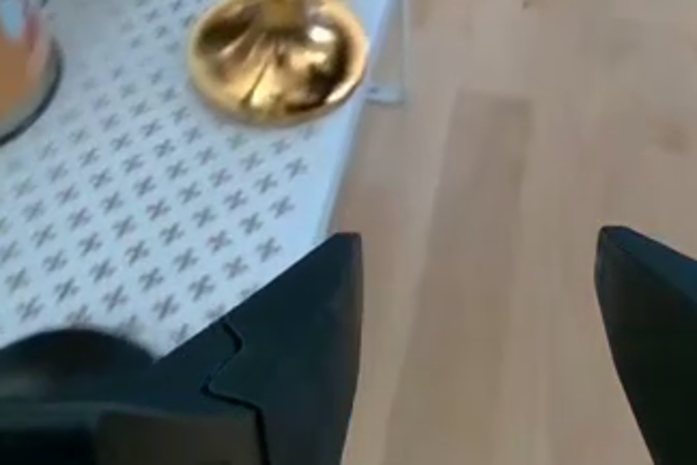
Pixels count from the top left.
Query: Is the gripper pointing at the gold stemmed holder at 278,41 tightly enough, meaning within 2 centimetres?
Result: No.
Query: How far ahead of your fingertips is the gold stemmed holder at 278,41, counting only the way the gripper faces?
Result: Approximately 15 centimetres.
